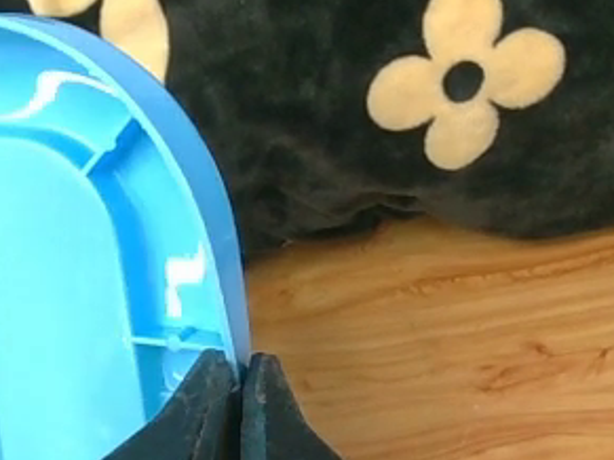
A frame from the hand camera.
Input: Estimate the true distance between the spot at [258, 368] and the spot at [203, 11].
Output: 34.5 cm
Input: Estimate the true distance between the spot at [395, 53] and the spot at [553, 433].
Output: 25.7 cm
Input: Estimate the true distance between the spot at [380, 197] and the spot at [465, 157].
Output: 6.8 cm
